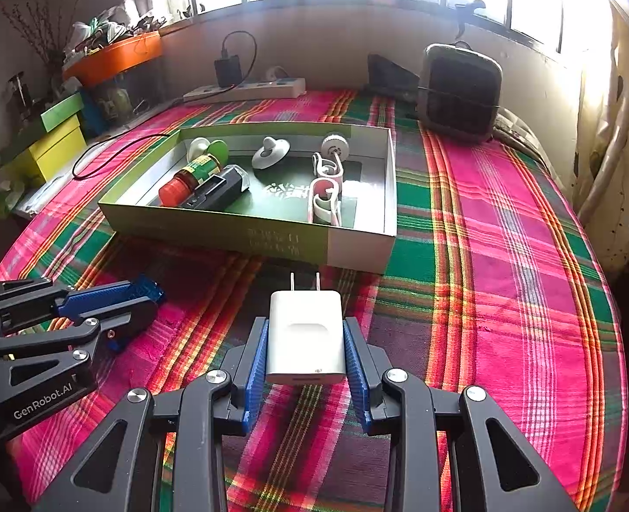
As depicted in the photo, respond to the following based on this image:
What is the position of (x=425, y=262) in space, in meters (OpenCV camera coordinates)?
(0.076, 0.005, 0.171)

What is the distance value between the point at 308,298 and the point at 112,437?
95 millimetres

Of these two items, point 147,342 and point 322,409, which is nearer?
point 322,409

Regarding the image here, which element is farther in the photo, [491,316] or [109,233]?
[109,233]

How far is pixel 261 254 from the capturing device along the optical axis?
0.176 m

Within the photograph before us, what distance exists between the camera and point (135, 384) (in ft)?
0.382

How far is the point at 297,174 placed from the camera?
0.783 feet

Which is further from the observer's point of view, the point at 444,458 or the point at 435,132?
the point at 435,132

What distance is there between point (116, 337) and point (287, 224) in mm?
116

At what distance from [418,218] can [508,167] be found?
210mm

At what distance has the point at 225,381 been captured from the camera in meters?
0.074

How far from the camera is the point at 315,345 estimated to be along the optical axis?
0.340 ft

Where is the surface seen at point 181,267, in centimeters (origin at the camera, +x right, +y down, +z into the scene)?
(-9.4, 0.8, 17.4)

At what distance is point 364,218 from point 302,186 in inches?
2.50

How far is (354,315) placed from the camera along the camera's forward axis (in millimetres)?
149

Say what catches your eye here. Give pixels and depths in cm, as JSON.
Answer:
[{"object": "white charger", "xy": [305, 338], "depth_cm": 10.6}, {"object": "green box", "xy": [218, 227], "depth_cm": 16.4}]

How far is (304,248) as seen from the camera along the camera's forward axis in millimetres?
162

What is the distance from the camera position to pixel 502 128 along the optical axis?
0.328m
